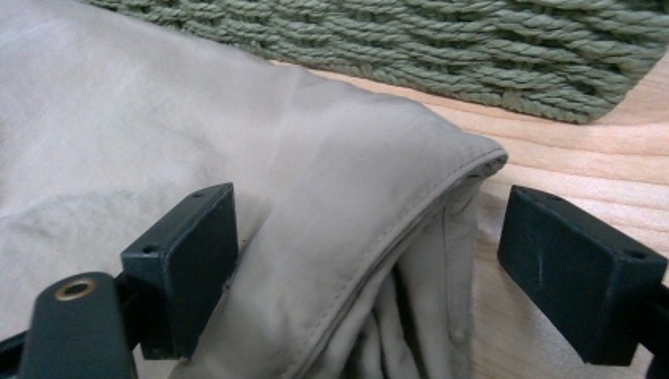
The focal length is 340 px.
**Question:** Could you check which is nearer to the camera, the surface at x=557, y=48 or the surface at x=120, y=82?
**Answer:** It looks like the surface at x=557, y=48 is nearer.

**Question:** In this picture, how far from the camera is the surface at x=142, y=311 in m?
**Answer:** 0.063 meters or so.

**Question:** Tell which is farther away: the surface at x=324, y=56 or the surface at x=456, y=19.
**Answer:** The surface at x=324, y=56, by depth.

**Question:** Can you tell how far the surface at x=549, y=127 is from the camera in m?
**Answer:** Maybe 0.121 meters.

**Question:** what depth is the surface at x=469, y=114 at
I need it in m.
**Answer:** I'd estimate 0.128 meters.

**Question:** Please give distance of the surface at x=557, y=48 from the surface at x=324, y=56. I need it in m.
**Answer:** I get 0.082 meters.

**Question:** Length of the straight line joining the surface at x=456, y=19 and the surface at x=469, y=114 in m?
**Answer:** That's roughly 0.035 meters.

